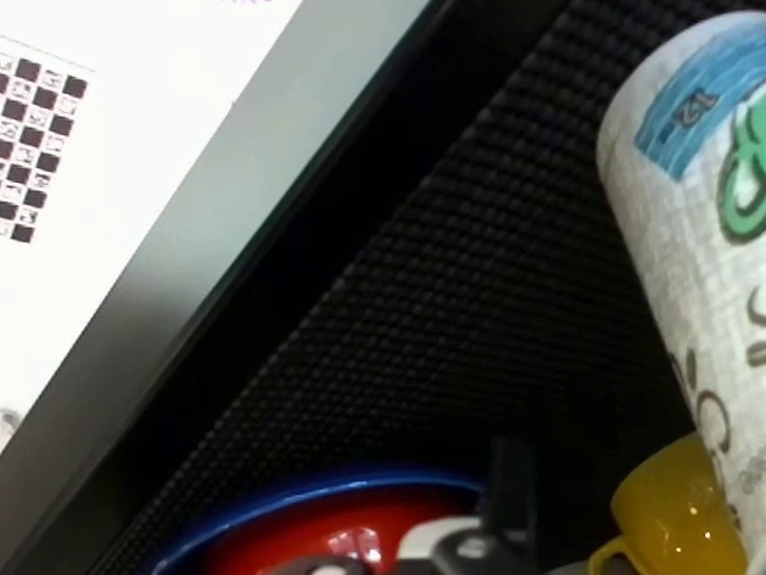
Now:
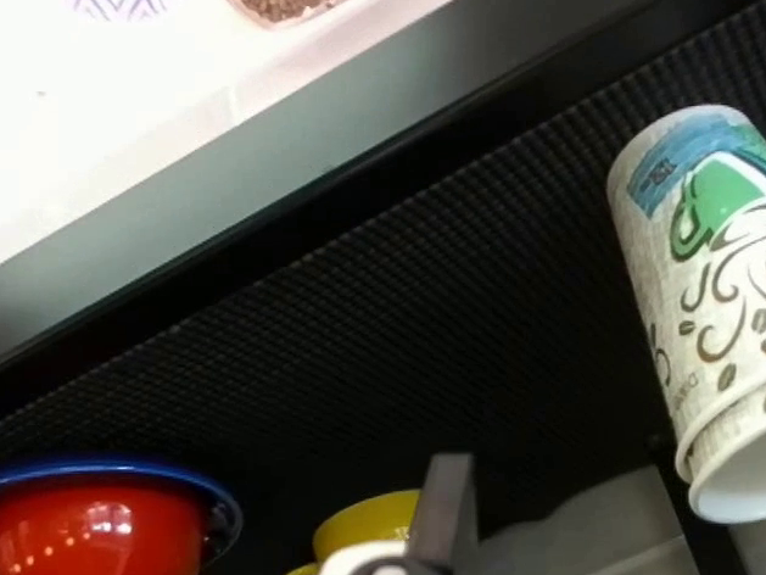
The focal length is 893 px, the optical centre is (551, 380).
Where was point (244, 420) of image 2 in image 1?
[481, 387]
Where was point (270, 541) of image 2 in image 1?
[574, 520]
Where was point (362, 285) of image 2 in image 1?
[581, 145]
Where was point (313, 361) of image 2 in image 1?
[545, 283]
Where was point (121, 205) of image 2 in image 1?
[231, 134]
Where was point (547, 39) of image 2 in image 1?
out of view
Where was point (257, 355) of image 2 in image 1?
[467, 294]
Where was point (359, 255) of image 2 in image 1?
[564, 93]
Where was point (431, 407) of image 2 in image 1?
hidden
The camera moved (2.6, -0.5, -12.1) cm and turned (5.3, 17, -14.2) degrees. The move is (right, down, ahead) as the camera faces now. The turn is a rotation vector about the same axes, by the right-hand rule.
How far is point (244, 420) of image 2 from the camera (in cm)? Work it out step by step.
Same point in image 1: (481, 387)
Lens distortion: small
With the camera's turn undone = (481, 387) rotated by (-5.3, -17, 14.2) degrees = (191, 420)
Shift in x = 191 − 244 = -53 px
Pixels from centre = 191 − 551 = -360 px
Depth = (focal length × move right − pixels from centre × move ahead) ÷ shift = (893 × 2.6 − (-360) × (-12.1)) ÷ (-53) = (2321.8 − 4356) ÷ (-53) = -2034.2 ÷ (-53) = 38.4 cm
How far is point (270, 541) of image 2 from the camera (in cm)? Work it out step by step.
Same point in image 1: (574, 520)
Lens distortion: small
With the camera's turn undone = (574, 520) rotated by (-5.3, -17, 14.2) degrees = (254, 581)
Shift in y = 581 − 541 = 40 px
Pixels from centre = 581 − 380 = 201 px
Depth = (focal length × move down − pixels from centre × move ahead) ÷ shift = (893 × (-0.5) − 201 × (-12.1)) ÷ 40 = (-446.5 − (-2432.1)) ÷ 40 = 1985.6 ÷ 40 = 49.6 cm
